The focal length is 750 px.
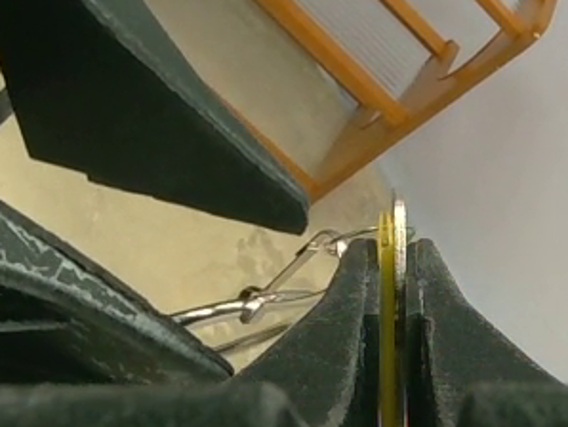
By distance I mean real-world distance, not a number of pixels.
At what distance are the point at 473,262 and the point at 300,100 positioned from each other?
0.844 ft

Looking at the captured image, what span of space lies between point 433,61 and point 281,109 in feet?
0.561

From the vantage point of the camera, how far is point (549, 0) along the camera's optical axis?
1.808 feet

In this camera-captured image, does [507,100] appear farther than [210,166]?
Yes

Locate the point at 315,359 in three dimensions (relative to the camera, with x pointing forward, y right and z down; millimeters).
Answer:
(87, 4, 17)

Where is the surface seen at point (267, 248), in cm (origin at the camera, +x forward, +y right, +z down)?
(69.7, -1.3, 3.2)

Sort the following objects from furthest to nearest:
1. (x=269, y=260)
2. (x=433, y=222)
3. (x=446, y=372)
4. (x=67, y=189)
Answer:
1. (x=433, y=222)
2. (x=269, y=260)
3. (x=67, y=189)
4. (x=446, y=372)

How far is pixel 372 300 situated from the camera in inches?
4.25

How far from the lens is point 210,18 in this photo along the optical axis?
779 mm

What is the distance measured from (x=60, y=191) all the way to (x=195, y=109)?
0.461m

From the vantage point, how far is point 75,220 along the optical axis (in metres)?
0.604

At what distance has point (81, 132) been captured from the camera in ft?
0.624

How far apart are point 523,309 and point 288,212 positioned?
64.8cm

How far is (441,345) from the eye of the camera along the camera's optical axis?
8.9cm

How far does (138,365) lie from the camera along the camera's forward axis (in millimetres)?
147

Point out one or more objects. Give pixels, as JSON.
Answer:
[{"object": "yellow-headed key", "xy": [389, 353]}]

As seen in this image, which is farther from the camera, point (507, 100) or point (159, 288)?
point (507, 100)

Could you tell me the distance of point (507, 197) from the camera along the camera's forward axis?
758 millimetres
